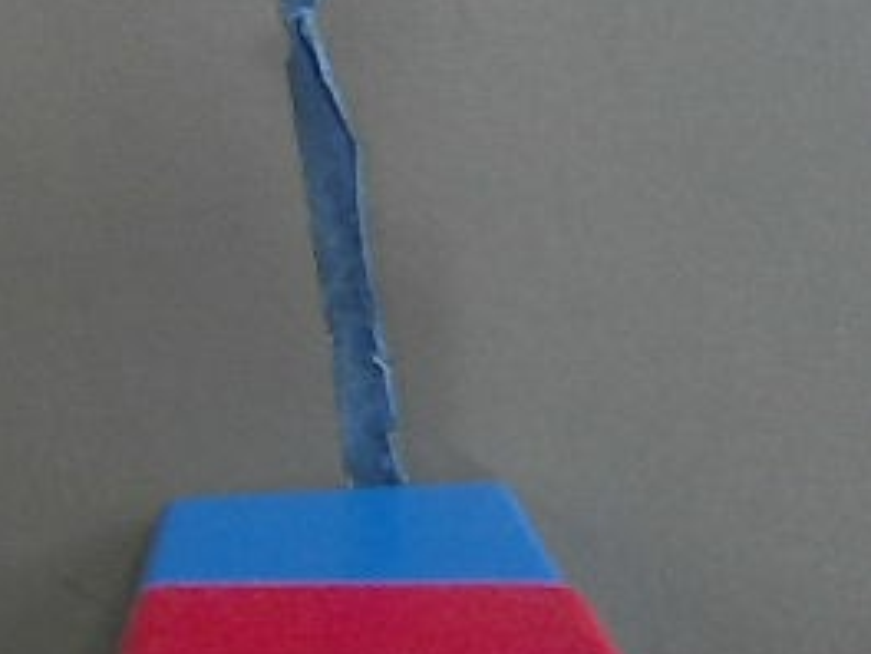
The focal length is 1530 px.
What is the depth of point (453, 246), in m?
0.221
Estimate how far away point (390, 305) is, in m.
0.221
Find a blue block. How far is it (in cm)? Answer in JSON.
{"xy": [437, 530], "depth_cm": 19.6}
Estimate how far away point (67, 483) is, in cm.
22.0
